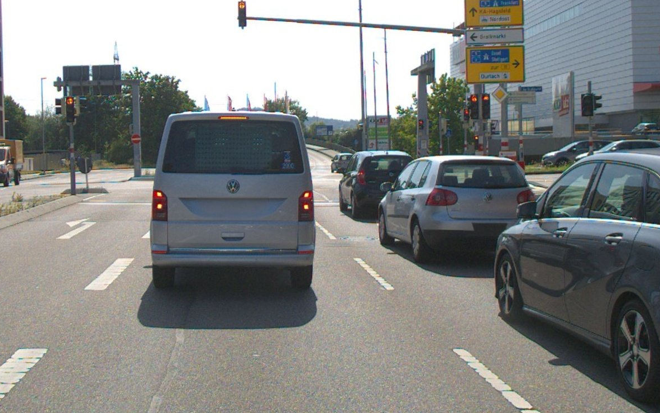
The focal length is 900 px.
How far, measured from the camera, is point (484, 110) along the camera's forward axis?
212 feet

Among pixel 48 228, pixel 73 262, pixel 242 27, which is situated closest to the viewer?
pixel 73 262

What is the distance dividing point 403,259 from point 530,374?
6.70m

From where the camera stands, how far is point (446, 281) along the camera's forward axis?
11.1m

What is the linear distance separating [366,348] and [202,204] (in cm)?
319

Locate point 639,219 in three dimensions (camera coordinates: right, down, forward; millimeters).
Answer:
(2016, 78, 6084)

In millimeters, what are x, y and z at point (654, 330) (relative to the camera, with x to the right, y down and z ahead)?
(1994, 723, 5791)

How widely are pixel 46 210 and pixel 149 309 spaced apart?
13959 mm

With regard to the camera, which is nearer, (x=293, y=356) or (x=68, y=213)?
(x=293, y=356)

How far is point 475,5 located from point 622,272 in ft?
84.5

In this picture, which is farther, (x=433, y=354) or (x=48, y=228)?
(x=48, y=228)

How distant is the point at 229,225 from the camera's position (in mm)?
9725

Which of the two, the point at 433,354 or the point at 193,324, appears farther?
the point at 193,324

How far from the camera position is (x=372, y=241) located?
15700 millimetres

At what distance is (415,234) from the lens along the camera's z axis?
13.3 m

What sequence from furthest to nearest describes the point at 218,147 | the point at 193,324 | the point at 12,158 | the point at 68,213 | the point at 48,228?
the point at 12,158, the point at 68,213, the point at 48,228, the point at 218,147, the point at 193,324

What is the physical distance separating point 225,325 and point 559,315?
302 centimetres

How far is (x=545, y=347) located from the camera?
7446 mm

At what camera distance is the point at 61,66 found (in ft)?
180

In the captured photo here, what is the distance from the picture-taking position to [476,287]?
1068 cm

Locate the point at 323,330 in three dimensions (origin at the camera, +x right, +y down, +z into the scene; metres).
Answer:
(-0.06, 1.03, 7.98)

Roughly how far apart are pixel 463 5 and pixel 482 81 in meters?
2.56

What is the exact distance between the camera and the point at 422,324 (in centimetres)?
827
